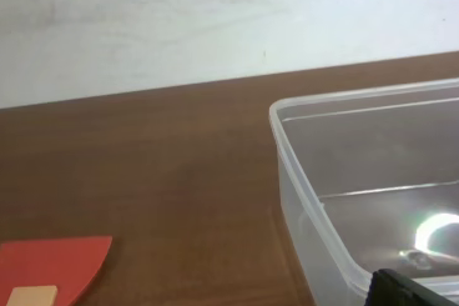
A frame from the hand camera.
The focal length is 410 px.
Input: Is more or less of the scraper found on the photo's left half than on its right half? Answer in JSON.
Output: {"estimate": "more"}
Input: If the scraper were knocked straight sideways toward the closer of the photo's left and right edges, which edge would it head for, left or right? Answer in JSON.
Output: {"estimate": "left"}
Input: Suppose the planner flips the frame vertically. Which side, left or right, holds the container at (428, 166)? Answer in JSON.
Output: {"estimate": "right"}
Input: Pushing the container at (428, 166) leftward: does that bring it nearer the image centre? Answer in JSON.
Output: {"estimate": "yes"}
